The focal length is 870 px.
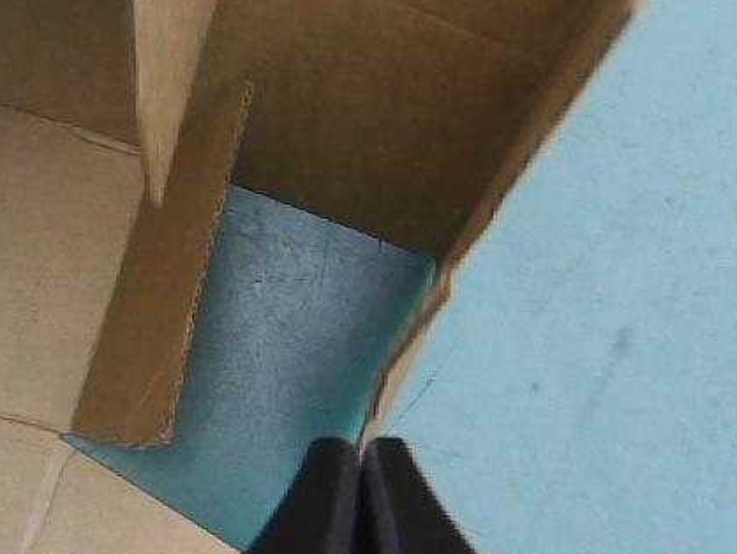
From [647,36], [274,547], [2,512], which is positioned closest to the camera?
[274,547]

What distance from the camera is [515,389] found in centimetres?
30.3

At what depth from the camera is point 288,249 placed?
29.9cm

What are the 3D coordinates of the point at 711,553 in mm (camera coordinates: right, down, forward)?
(117, 94, 303)

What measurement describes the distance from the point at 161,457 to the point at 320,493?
18.9cm

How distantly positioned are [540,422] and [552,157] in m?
0.098

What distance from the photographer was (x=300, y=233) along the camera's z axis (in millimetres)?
301

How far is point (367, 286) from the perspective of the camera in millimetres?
302

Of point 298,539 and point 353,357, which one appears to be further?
point 353,357

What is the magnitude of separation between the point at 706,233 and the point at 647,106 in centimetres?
5.3

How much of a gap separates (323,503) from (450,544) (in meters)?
0.015

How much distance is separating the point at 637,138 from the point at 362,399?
0.146 metres

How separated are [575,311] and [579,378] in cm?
2.4

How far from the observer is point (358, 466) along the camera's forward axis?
4.25 inches

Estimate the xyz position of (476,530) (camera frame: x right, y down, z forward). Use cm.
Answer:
(3.6, 8.4, 29.0)

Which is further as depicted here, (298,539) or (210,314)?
(210,314)

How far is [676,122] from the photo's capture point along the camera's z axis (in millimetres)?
338

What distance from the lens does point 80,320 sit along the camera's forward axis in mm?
282

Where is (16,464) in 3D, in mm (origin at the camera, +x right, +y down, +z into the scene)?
(-109, 58, 269)

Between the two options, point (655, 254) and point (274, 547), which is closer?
point (274, 547)

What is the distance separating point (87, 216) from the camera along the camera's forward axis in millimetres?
290

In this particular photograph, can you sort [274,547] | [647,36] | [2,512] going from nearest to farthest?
[274,547] → [2,512] → [647,36]

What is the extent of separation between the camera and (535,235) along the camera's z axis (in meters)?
0.317
